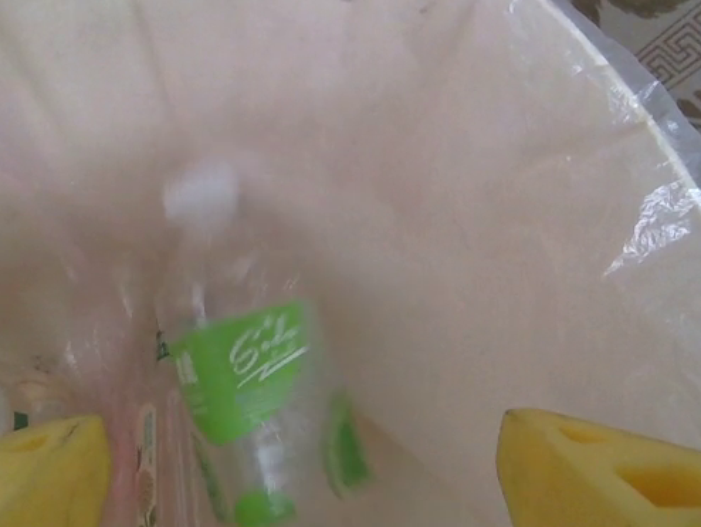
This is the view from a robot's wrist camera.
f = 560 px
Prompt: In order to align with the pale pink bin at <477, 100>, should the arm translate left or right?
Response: Right.

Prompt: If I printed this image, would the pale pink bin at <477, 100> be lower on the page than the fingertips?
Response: No.

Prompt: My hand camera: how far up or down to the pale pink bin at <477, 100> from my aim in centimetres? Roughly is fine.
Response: Up by 4 centimeters.

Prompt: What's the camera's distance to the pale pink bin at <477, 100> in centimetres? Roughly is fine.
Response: 14 centimeters.

